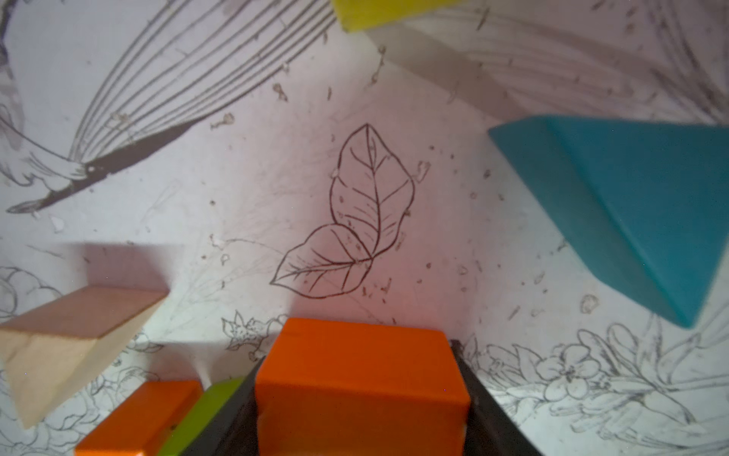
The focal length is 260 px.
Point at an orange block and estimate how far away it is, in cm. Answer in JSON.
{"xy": [360, 388], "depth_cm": 7.1}
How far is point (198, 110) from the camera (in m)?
0.090
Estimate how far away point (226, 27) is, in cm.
8.3
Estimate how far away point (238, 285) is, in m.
0.104
